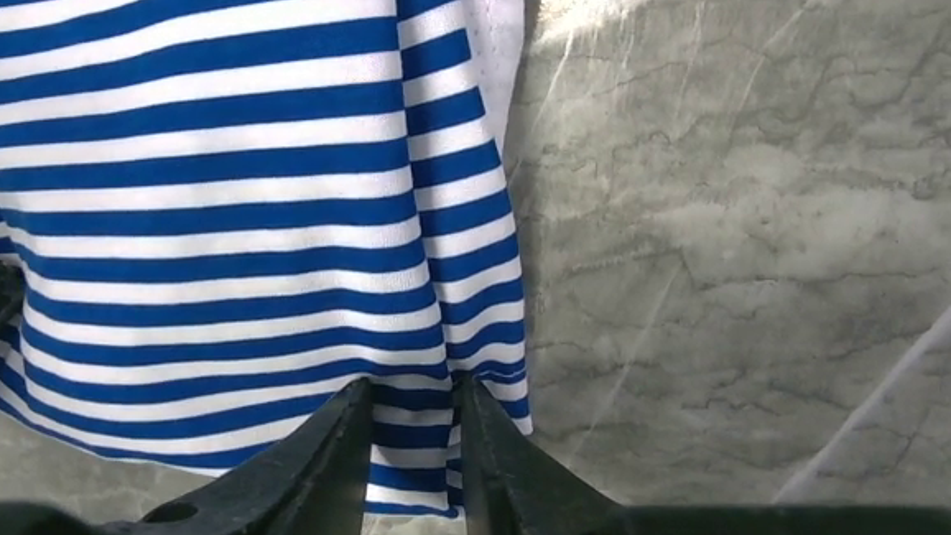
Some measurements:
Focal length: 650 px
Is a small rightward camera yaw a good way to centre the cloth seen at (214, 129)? no
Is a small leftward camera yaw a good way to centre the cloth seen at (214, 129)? yes
